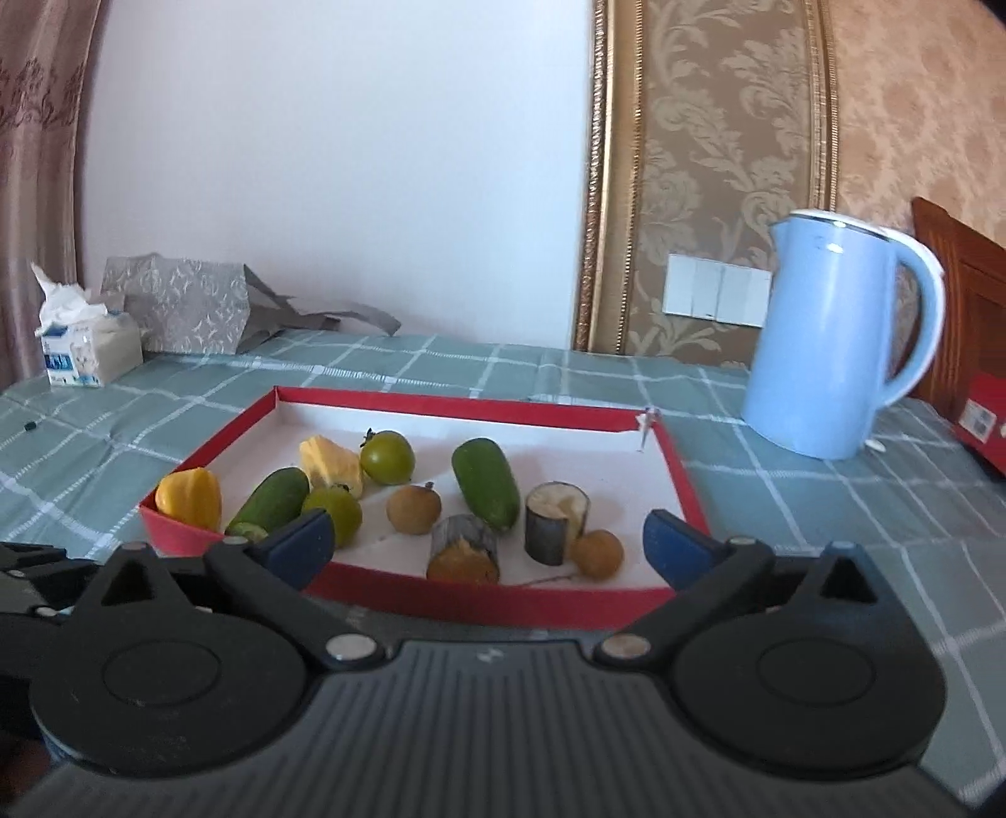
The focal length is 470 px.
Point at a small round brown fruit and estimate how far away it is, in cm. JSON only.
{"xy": [414, 506], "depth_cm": 25.9}
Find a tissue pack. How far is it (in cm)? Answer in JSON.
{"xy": [85, 353], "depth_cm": 41.1}
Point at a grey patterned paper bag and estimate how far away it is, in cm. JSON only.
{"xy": [187, 305], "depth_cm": 52.4}
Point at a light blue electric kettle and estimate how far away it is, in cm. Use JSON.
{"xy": [818, 384], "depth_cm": 36.5}
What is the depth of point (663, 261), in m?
0.63
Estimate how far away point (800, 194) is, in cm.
55.8
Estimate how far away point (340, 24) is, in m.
0.63
